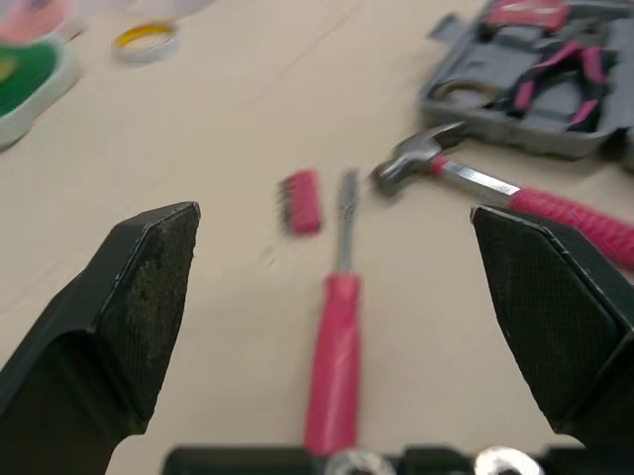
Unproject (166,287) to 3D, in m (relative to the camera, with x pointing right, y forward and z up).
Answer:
(-0.030, 0.076, -0.010)

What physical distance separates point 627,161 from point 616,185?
0.024 metres

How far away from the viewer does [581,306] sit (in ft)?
0.201

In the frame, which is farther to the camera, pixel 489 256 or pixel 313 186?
pixel 313 186

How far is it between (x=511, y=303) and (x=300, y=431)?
12.9 cm

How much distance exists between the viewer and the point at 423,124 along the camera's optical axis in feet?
0.918

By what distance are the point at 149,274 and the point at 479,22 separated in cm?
33.6

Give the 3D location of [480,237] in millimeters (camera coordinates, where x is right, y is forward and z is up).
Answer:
(41, 97, 0)

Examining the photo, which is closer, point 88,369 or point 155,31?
point 88,369

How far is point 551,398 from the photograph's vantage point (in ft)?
0.226

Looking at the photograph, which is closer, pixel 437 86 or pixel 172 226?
pixel 172 226

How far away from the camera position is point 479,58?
11.16 inches

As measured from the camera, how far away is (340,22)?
399 millimetres

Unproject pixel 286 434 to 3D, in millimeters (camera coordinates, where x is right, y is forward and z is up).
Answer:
(-14, 174, -90)

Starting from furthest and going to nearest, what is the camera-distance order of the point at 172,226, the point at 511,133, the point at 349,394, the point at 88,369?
the point at 511,133, the point at 349,394, the point at 172,226, the point at 88,369

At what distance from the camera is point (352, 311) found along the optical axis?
0.647 ft

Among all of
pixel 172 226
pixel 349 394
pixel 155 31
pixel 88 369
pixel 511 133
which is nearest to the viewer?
pixel 88 369

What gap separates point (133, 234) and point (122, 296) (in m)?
0.013

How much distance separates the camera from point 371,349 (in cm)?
19.3

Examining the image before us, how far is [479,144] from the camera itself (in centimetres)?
26.7

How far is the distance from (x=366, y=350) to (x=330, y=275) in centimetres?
5.0

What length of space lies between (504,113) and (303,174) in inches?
5.42

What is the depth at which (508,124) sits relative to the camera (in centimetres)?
24.2
